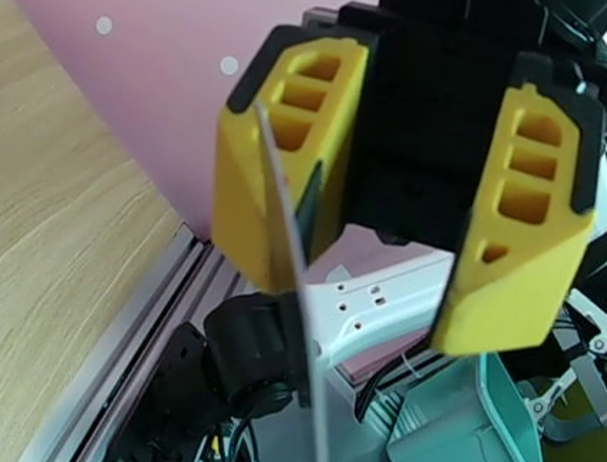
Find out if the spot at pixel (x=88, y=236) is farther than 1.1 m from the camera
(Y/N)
N.
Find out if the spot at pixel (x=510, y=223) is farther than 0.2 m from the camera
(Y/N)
N.
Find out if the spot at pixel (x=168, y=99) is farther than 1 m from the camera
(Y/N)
N.
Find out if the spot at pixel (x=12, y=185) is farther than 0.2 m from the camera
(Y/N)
Y.
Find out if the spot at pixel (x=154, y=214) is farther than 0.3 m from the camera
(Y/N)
Y.
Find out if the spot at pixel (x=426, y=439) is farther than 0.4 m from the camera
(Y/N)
Y.
